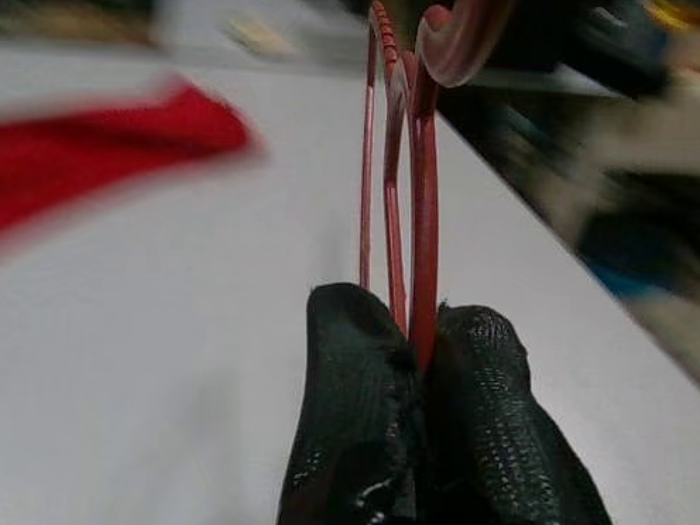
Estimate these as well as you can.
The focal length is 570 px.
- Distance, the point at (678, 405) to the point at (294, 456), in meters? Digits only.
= 0.336
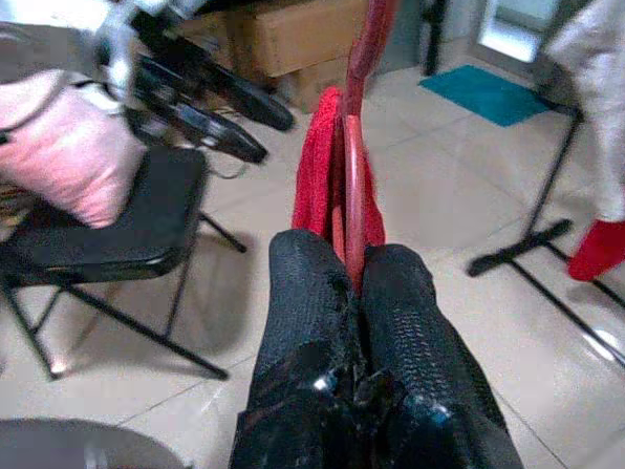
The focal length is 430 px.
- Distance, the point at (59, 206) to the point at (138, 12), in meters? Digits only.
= 0.672
